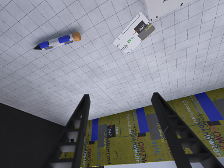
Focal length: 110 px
Input: What is the distance between point column 14, row 80 and the marker at column 59, row 41, measured point to point?
[1] 25 cm
[2] 41 cm
Output: 1
Input: What is the distance between the card at column 134, row 33 and point column 9, row 44, measured point to point?
[1] 107 cm
[2] 56 cm
[3] 29 cm
[4] 204 cm
Output: 3
Input: What is the distance between point column 157, row 19 and point column 27, row 166, measured point to point?
[1] 71 cm
[2] 110 cm
[3] 46 cm
[4] 30 cm
Output: 1
